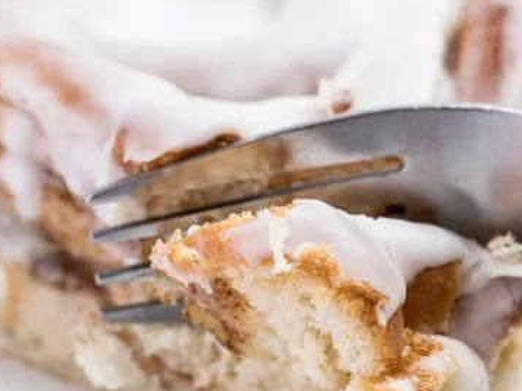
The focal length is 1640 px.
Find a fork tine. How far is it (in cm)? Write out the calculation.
Location: (250, 196)
Opposite edges: (90, 237), (402, 159)
Apparent size = sqrt((402 - 90)^2 + (237 - 159)^2) = 322 px
Actual size: about 4.3 cm
Distance from the camera = focal length * actual size / apparent size = 1640 * 4.3 / 322 = 21.9 cm
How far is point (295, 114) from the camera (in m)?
0.222
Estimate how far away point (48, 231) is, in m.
0.238
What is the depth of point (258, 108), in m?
0.223
